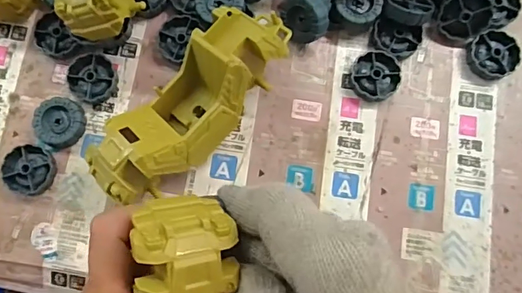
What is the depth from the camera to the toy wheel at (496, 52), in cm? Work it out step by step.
Opposite edges: (465, 55), (520, 55)
Actual size across the view ≈ 4.4 cm
Apparent size = 520 − 465 = 55 px
Focal length ≈ 460 px
Distance from the camera = focal length × actual size / apparent size = 460 × 4.4 / 55 = 36.8 cm
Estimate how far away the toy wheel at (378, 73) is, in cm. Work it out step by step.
Opposite edges: (348, 76), (401, 76)
Actual size across the view ≈ 4.3 cm
Apparent size = 401 − 348 = 53 px
Distance from the camera = focal length × actual size / apparent size = 460 × 4.3 / 53 = 37.3 cm
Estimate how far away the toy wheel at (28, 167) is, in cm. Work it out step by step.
Opposite edges: (0, 170), (57, 170)
Actual size across the view ≈ 4.4 cm
Apparent size = 57 − 0 = 57 px
Distance from the camera = focal length × actual size / apparent size = 460 × 4.4 / 57 = 35.5 cm
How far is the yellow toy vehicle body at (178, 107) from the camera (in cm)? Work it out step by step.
Opposite edges: (276, 15), (108, 194)
Actual size across the view ≈ 18.0 cm
Apparent size = √((276 − 108)² + (194 − 15)²) = 245 px
Distance from the camera = focal length × actual size / apparent size = 460 × 18.0 / 245 = 33.8 cm
